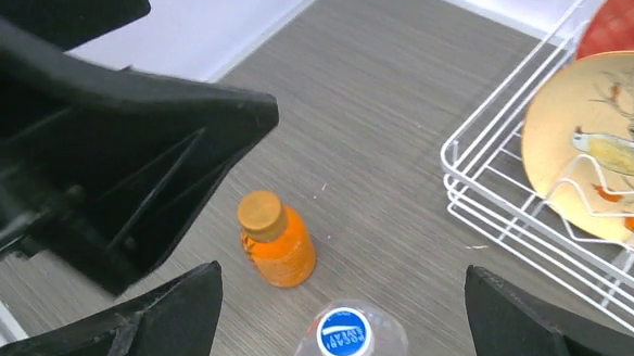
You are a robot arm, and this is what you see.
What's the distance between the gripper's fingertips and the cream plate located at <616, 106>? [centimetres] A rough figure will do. 32 centimetres
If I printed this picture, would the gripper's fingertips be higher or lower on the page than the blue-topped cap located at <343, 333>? Higher
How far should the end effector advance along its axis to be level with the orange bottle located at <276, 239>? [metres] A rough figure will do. 0.15 metres
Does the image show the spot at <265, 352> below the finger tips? Yes
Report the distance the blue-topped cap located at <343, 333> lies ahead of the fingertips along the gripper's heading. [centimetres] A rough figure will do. 2 centimetres
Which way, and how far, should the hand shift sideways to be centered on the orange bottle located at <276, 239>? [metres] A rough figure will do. Left: 0.06 metres
